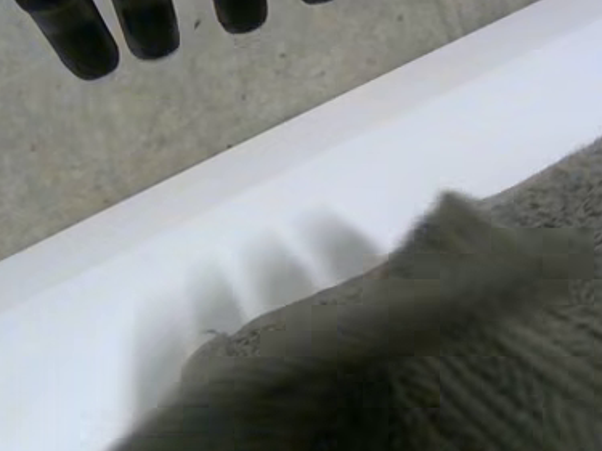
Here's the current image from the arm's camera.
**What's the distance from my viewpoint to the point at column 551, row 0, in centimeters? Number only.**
54

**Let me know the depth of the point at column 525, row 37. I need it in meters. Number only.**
0.45

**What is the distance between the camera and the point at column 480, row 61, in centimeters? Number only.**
44

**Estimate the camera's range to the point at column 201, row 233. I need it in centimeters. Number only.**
35

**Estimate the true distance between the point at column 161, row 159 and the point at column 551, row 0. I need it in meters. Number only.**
0.36

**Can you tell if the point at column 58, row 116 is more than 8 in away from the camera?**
Yes

